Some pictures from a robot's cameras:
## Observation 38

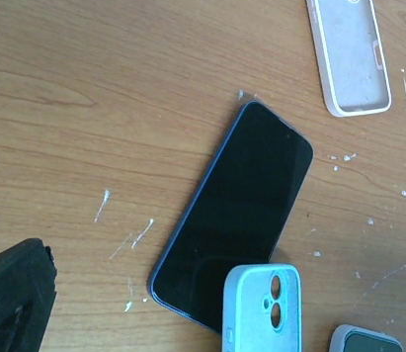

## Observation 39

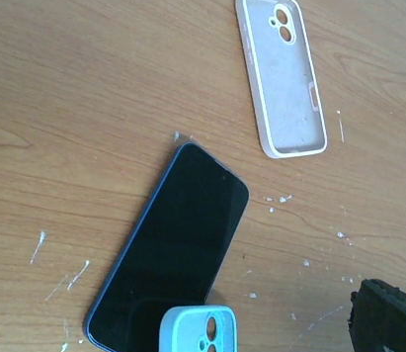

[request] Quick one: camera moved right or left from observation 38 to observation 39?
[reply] Right
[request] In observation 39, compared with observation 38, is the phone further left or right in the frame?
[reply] Left
